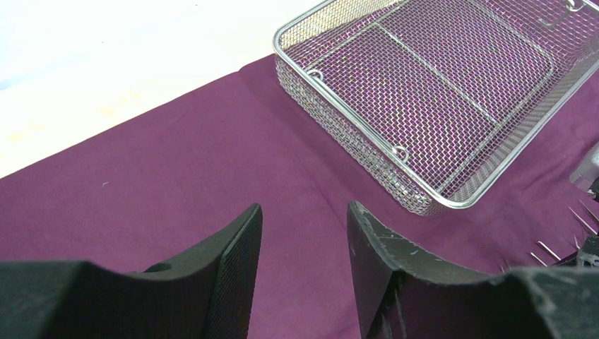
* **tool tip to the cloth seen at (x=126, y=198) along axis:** 9.1 cm.
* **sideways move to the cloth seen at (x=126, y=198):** 17.8 cm left.
